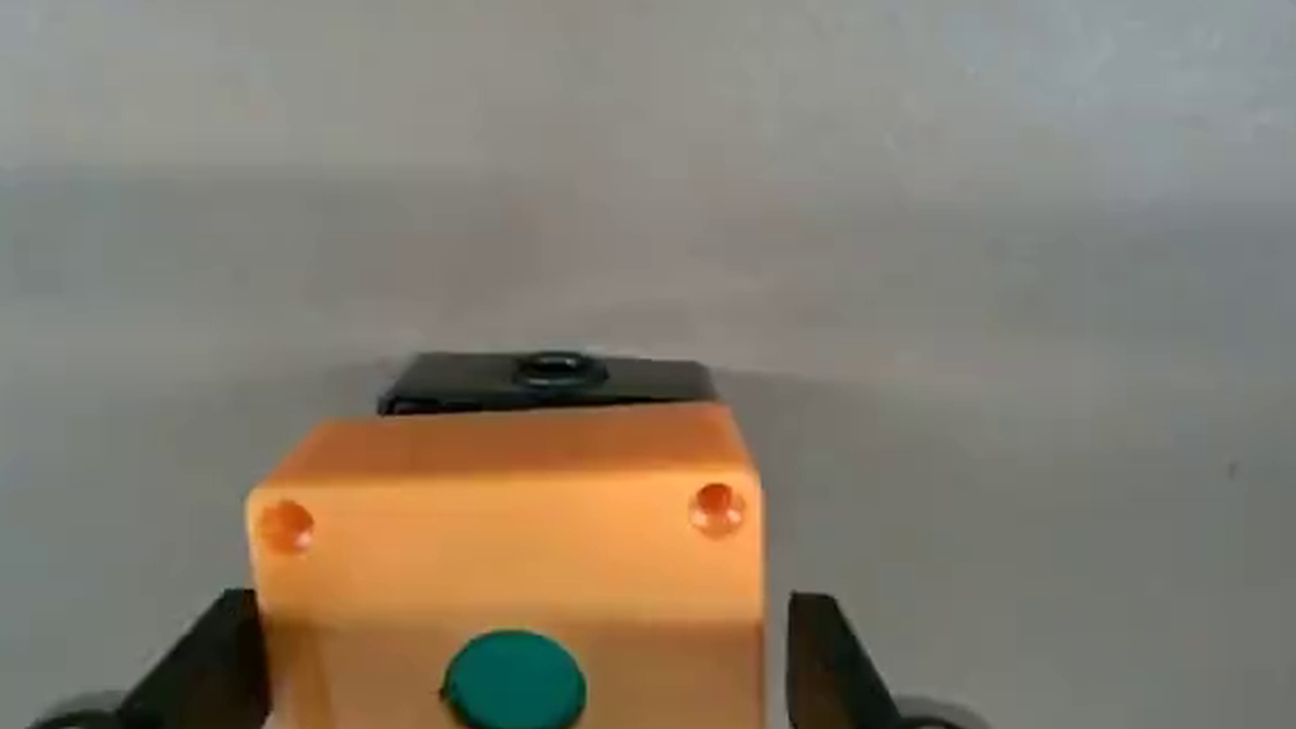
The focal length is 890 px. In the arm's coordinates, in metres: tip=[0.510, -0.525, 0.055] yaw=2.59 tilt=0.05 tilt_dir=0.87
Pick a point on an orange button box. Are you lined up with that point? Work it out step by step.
Orange button box: at (513, 638)
Spot straight below the gripper: (535, 606)
Error right in the image ≈ -0.001 m
Error up in the image ≈ 0.008 m (as if seen from straight overhead; perspective puts the point's pixel below the landing spot)
Image right, in the arm's axes = (cos(yaw), sin(yaw)) = (cos(2.59), sin(2.59)) = (-0.852, 0.524)
Image up, in the arm's axes = (-sin(yaw), cos(yaw)) = (-0.524, -0.852)
Move = error right × image right + error up × image up = -0.001 × (-0.852, 0.524) + 0.008 × (-0.524, -0.852) = (-0.003, -0.007) m
Goal = tip + move = (0.510, -0.525) + (-0.003, -0.007) = (0.507, -0.532) m
Length of the move = √((-0.003)² + (-0.007)²) = 0.008 m
Lined up (within 0.02 m)? 0.008 < 0.02, so yes
